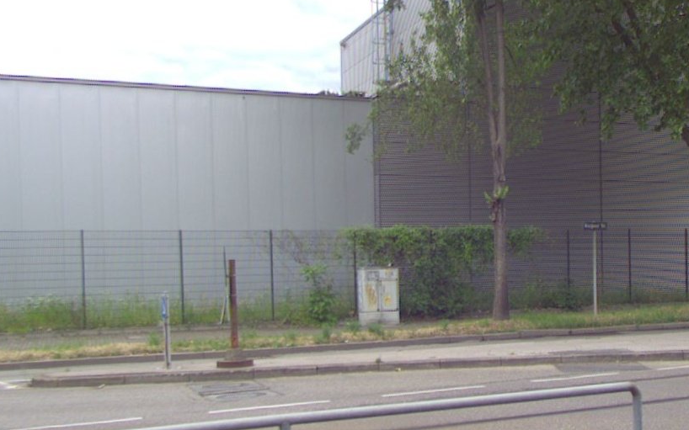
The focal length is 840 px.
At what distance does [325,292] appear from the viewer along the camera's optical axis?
80.2ft

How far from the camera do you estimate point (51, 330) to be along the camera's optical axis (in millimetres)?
21936

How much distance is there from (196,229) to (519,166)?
11.5 meters

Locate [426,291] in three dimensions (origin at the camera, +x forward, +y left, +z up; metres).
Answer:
(24.74, -2.47, -2.19)

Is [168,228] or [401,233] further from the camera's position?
[168,228]

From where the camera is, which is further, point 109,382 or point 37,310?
point 37,310

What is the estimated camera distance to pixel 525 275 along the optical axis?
86.9 ft

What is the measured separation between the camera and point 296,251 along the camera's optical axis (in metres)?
27.6

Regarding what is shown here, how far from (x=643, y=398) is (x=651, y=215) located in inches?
954

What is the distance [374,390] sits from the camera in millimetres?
10658

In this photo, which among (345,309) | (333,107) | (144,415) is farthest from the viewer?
(333,107)

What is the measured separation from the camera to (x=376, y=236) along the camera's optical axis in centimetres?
2482

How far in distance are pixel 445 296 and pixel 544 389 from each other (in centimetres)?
1517

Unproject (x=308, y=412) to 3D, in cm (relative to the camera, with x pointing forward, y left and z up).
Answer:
(906, 38, -207)

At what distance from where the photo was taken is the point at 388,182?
92.8ft

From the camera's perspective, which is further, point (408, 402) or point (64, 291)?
point (64, 291)

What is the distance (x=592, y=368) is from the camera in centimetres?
1197

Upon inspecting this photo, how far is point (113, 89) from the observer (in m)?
26.2

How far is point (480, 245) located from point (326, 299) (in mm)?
5295

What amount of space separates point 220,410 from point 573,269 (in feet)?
75.6

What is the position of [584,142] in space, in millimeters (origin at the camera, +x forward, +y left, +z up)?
(30784, -9004, 2607)

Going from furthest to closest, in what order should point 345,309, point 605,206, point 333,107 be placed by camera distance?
point 605,206 > point 333,107 > point 345,309

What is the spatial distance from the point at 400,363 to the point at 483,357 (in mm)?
1372
